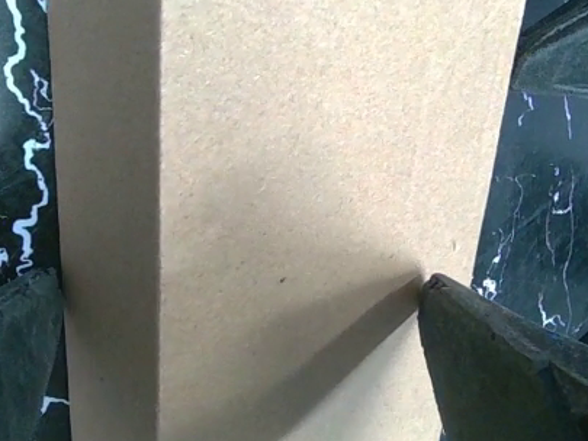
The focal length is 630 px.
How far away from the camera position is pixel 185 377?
113 millimetres

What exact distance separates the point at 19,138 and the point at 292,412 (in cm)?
8.4

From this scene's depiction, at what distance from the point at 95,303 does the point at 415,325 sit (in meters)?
0.077

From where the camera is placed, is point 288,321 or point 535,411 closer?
point 535,411

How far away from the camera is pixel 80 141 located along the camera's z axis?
0.119 metres

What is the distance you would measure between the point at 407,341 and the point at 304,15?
87 mm

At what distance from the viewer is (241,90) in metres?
0.099

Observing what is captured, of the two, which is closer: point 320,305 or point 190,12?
point 190,12

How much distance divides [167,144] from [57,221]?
0.062 meters

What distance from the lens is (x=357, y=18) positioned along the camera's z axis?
0.110 metres

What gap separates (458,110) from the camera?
13.8cm

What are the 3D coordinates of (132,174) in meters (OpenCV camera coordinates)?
(-0.027, -0.008, 0.103)

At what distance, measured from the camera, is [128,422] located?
4.90 inches

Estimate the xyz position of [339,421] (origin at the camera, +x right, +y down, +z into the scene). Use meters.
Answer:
(0.010, 0.047, 0.149)

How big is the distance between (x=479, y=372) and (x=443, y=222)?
45 millimetres

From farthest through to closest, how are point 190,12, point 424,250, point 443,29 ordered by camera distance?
point 424,250 > point 443,29 > point 190,12

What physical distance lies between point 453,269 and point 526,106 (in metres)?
0.121

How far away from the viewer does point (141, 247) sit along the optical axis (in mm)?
106

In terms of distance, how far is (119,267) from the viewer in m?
0.115

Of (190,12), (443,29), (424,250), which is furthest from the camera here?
(424,250)

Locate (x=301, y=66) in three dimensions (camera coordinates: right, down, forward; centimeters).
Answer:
(0.1, -2.6, 10.5)

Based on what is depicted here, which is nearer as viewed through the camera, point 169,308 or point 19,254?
point 169,308

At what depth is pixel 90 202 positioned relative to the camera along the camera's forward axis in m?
0.120
